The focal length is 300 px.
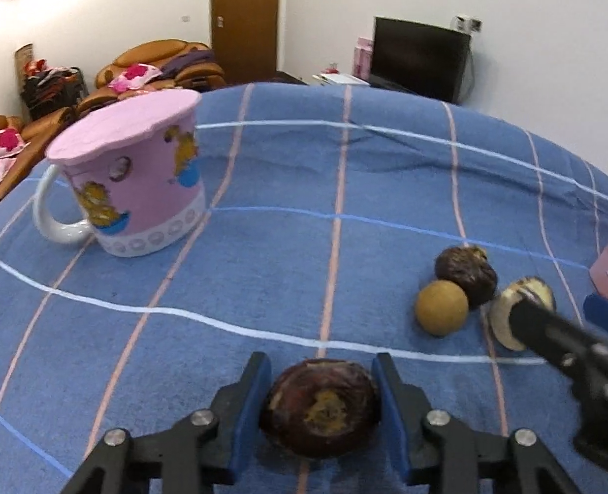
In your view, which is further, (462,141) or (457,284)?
(462,141)

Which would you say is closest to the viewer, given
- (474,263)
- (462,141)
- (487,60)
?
(474,263)

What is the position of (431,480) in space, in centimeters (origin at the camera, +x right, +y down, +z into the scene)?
(3.2, 5.9, 5.5)

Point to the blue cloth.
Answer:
[280,269]

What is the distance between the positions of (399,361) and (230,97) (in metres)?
0.259

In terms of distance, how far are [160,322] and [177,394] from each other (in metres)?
0.041

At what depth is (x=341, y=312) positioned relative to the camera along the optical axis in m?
0.144

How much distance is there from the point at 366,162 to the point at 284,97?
0.311 feet

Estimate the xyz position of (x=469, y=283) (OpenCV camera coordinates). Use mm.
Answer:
(81, 16, 132)

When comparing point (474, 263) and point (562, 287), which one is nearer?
point (474, 263)

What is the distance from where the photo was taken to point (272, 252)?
173mm

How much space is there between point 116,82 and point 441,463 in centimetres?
349.8

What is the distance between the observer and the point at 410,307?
0.147 m

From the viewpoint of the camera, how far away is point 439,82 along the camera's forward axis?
1.276 meters

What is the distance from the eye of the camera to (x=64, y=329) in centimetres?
12.7

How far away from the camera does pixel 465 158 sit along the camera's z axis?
218 millimetres

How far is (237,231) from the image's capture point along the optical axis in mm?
187

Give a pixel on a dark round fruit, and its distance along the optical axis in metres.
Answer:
(322, 409), 0.087 metres

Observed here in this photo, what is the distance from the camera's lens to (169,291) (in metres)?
0.151
